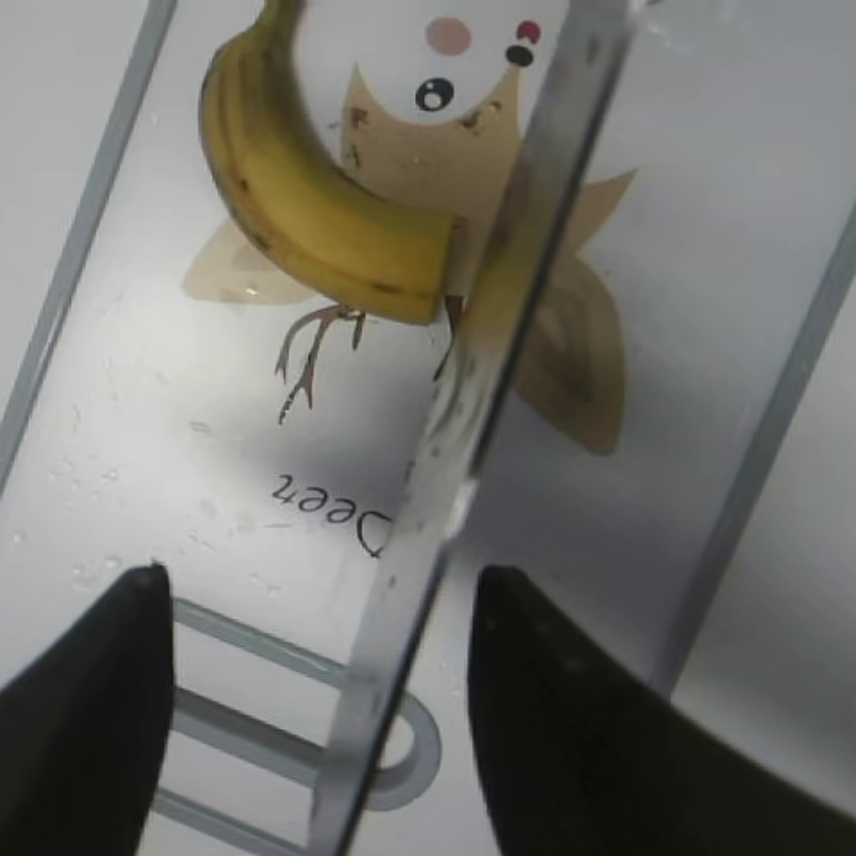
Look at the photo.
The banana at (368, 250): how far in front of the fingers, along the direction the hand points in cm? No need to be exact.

14

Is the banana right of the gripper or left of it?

right

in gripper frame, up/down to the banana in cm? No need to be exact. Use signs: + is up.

3

